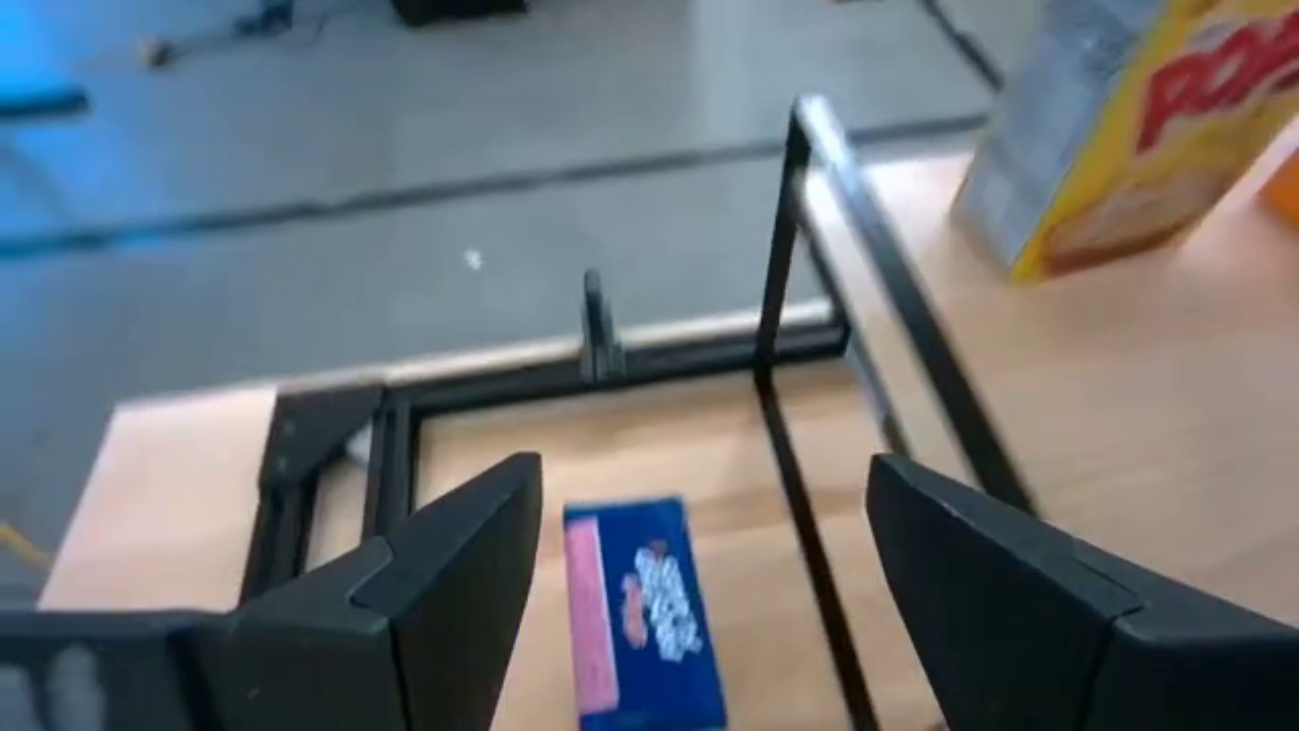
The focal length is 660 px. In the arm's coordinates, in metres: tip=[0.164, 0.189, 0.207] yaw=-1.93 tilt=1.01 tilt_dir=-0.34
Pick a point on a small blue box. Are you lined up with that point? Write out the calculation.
Small blue box: pixel (648, 608)
Spot straight below the gripper: (700, 654)
Offset right in the image ≈ -0.015 m
Offset up in the image ≈ 0.012 m
Image right, in the arm's axes = (cos(yaw), sin(yaw)) = (cos(-1.93), sin(-1.93)) = (-0.352, -0.936)
Image up, in the arm's axes = (-sin(yaw), cos(yaw)) = (0.936, -0.352)
Move = offset right * image right + offset up * image up = -0.015 * (-0.352, -0.936) + 0.012 * (0.936, -0.352) = (0.017, 0.010) m
Goal = tip + move = (0.164, 0.189) + (0.017, 0.010) = (0.181, 0.199) m
Length of the move = sqrt(0.017^2 + 0.010^2) = 0.01972 m
Lined up (within 0.02 m)? 0.01972 < 0.02, so yes
